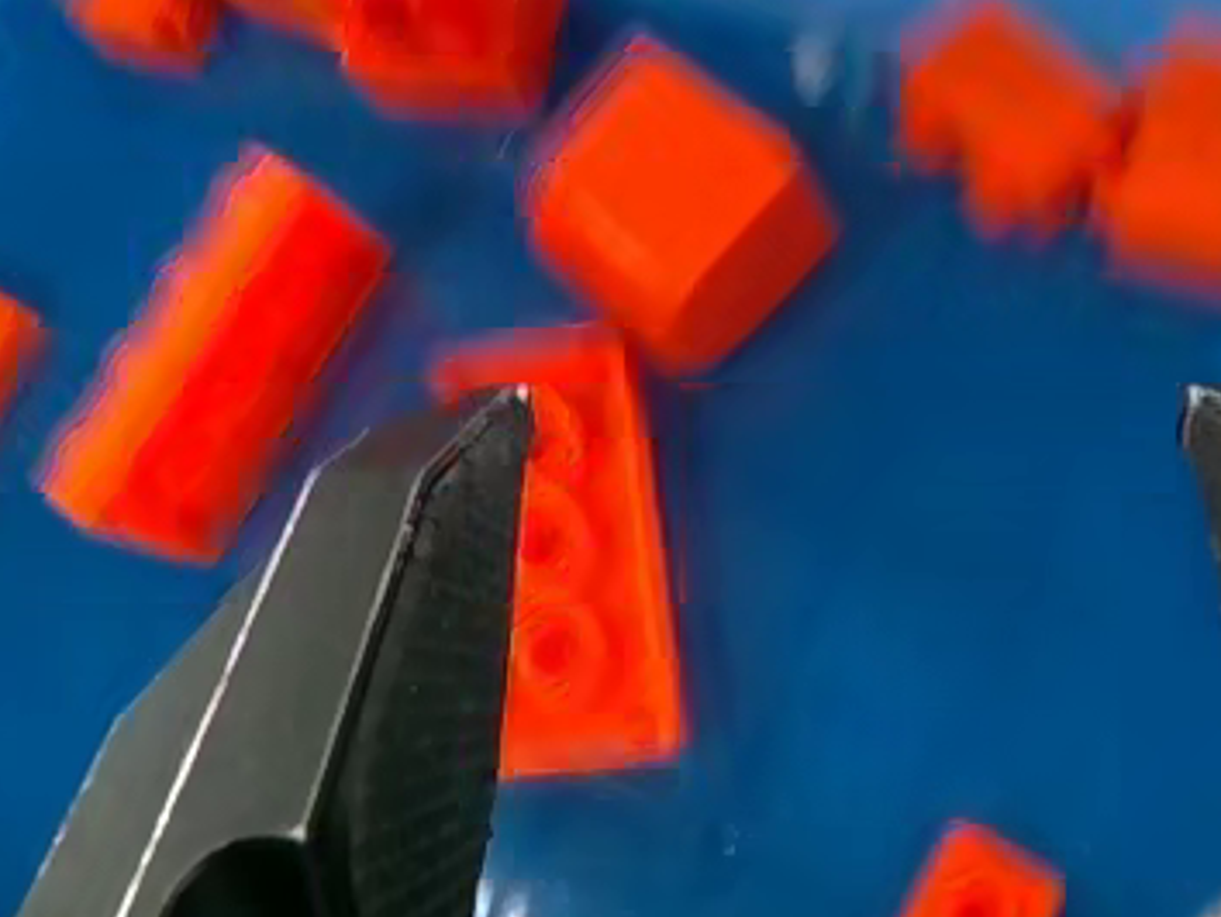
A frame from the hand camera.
**Question:** How wide must the gripper open to fit around the orange brick at (674, 205)? Round it. Tell me briefly.
**Answer:** Best guess: 4 cm.

